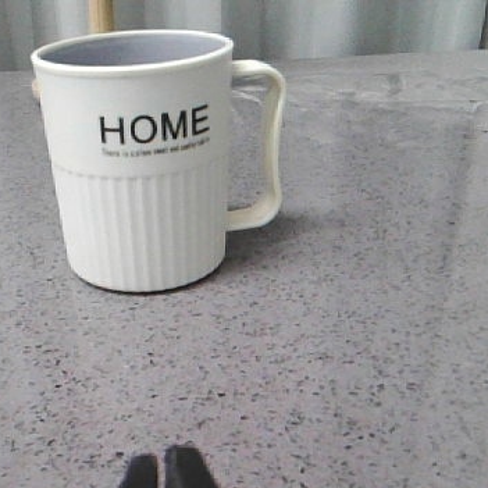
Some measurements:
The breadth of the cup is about 10.8 cm.
